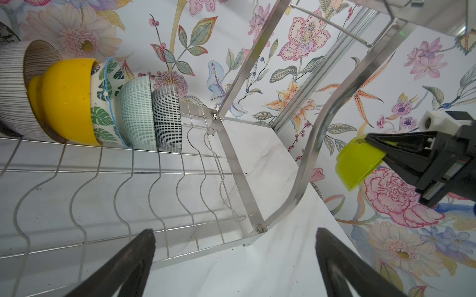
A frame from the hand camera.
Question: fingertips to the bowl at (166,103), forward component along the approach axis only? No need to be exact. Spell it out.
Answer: One hundred seventy-six millimetres

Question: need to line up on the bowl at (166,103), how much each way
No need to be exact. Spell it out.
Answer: One hundred millimetres left; thirty millimetres up

